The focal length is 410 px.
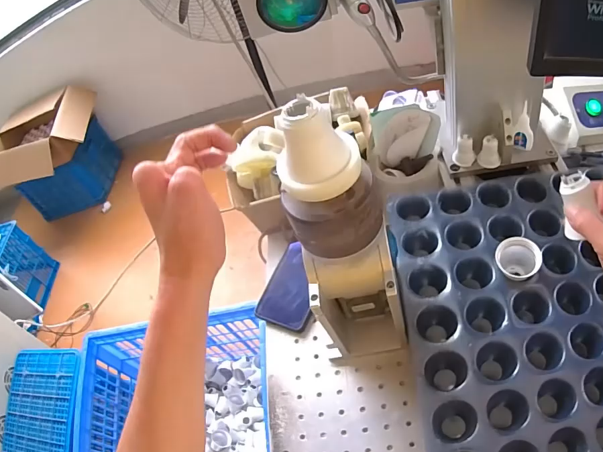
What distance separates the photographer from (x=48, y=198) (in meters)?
2.071

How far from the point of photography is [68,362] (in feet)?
3.923

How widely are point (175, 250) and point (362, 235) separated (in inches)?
5.81

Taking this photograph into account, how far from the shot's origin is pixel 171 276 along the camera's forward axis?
10.40 inches

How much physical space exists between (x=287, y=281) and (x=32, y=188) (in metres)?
2.196

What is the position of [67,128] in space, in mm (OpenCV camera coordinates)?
(-1249, -515, 1879)

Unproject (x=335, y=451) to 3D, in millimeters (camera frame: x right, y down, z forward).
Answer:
(29, 250, 409)

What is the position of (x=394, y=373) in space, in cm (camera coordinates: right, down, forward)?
(10.4, 17.1, 44.8)

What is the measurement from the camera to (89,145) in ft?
7.277

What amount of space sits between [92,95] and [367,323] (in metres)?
2.263

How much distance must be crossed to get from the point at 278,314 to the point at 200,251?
0.947ft

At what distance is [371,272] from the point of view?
1.203 ft

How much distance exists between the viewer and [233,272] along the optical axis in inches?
70.66

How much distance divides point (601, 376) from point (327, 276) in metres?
0.314

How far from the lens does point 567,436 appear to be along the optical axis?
302mm

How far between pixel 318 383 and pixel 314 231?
0.232m

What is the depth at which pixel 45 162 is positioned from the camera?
6.015 ft

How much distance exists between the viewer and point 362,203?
1.022 ft
